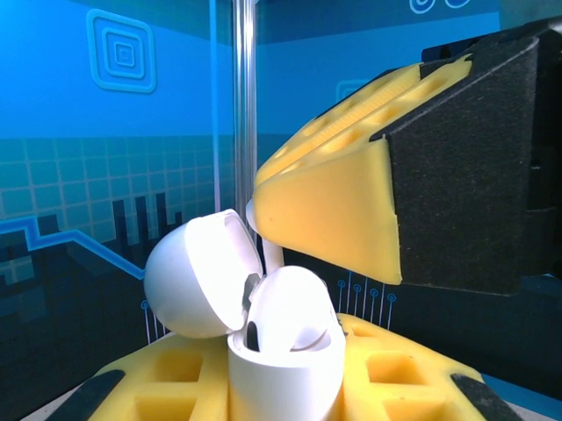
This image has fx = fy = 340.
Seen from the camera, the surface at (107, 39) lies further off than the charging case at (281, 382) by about 18.9 inches.
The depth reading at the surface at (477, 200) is 2.9 inches.
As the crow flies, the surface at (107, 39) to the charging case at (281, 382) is 24.6 inches.
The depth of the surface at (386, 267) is 3.1 inches.
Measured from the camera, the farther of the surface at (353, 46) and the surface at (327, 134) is the surface at (353, 46).
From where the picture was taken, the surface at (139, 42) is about 22.6 inches away.
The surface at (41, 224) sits 19.3 inches from the camera.
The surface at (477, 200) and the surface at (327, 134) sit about 1.8 inches from each other.
